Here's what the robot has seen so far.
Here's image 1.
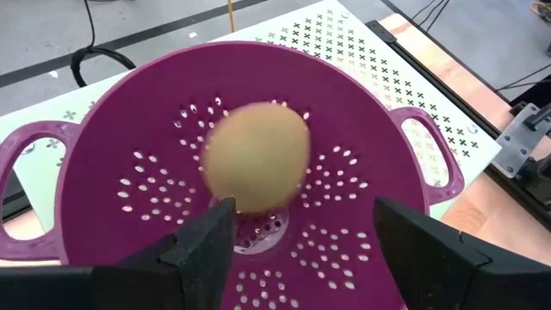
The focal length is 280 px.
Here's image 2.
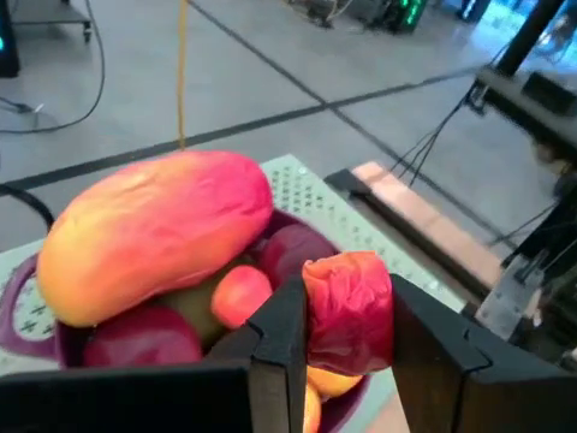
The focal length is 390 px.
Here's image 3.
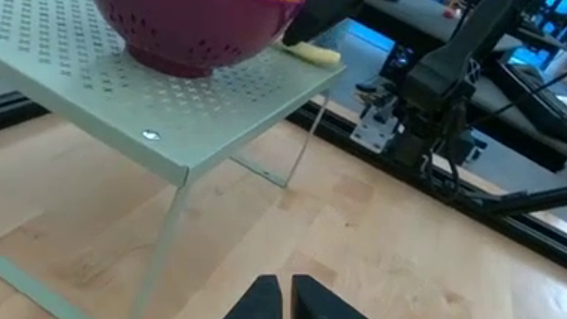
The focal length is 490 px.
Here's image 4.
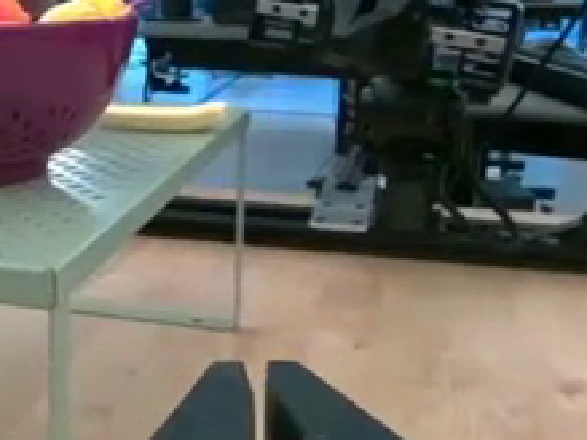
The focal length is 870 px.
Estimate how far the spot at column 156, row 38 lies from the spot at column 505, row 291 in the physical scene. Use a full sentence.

The direct distance between the spot at column 505, row 291 and the spot at column 156, row 38 works out to 77.9 cm.

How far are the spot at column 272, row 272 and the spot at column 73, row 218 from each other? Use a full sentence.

The distance of the spot at column 272, row 272 from the spot at column 73, row 218 is about 40.2 cm.

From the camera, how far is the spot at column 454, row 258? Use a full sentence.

The spot at column 454, row 258 is at a depth of 76.2 cm.

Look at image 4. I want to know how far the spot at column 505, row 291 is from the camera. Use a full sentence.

Seen from the camera, the spot at column 505, row 291 lies at a depth of 70.3 cm.

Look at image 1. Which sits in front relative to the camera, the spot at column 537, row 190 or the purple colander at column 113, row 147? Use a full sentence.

Comparing how far the spot at column 537, row 190 and the purple colander at column 113, row 147 are from the camera, the nearer is the purple colander at column 113, row 147.

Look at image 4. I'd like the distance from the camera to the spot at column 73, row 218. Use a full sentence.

The spot at column 73, row 218 lies at roughly 32.0 cm from the camera.

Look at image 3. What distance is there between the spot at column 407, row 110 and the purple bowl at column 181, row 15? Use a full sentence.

From the spot at column 407, row 110 to the purple bowl at column 181, row 15 it is 49.4 cm.

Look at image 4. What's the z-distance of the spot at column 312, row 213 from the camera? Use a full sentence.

The spot at column 312, row 213 has a depth from the camera of 80.6 cm.

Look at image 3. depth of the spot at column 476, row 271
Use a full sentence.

The distance from the camera to the spot at column 476, row 271 is 57.6 cm.

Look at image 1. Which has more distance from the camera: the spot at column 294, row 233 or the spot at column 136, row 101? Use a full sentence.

Between the spot at column 294, row 233 and the spot at column 136, row 101, the one that lies farther from the camera is the spot at column 294, row 233.

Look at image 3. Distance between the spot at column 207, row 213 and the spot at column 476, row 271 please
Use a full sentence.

In the real scene, the spot at column 207, row 213 and the spot at column 476, row 271 are separated by 32.8 cm, point to point.

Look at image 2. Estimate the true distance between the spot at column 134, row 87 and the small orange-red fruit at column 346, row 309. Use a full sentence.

From the spot at column 134, row 87 to the small orange-red fruit at column 346, row 309 it is 252.3 cm.

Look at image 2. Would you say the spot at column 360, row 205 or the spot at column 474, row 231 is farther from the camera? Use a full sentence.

Ranking the spot at column 360, row 205 and the spot at column 474, row 231 by depth, the farther comes out as the spot at column 474, row 231.

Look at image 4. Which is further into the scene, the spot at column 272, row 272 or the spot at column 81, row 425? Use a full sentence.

Seen from the camera, of the spot at column 272, row 272 and the spot at column 81, row 425 the further one is the spot at column 272, row 272.

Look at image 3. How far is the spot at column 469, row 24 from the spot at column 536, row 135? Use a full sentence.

The straight-line distance between the spot at column 469, row 24 and the spot at column 536, row 135 is 46.8 cm.

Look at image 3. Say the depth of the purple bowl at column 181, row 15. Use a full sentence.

The purple bowl at column 181, row 15 appears at a camera distance of 27.6 cm.

